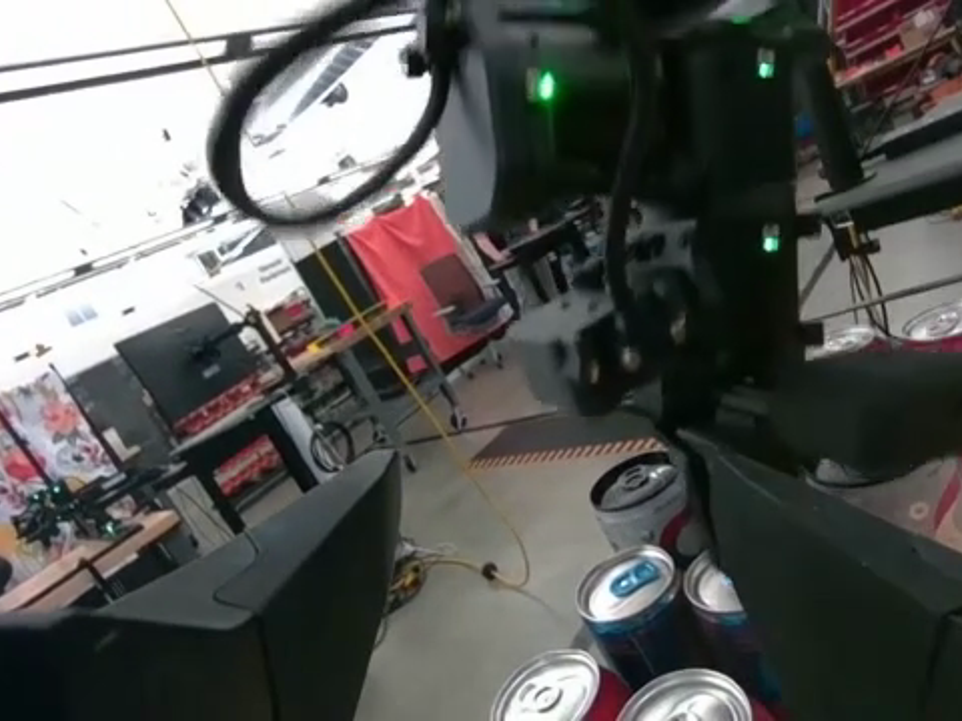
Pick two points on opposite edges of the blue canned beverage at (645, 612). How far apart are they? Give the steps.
Physical size ≈ 4.3 cm
Edges: (594, 634), (681, 598)
Size in pixels = √((681 − 594)² + (634 − 598)²) = 94 px
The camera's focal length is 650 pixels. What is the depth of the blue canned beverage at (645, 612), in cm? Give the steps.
Depth = focal length × physical size ÷ size in pixels = 650 × 4.3 ÷ 94 = 29.7 cm
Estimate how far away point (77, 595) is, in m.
2.229
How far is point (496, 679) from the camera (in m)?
1.970
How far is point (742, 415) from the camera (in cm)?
23.3
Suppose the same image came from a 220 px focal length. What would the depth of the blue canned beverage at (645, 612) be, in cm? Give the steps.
Depth = focal length × physical size ÷ size in pixels = 220 × 4.3 ÷ 94 = 10.1 cm
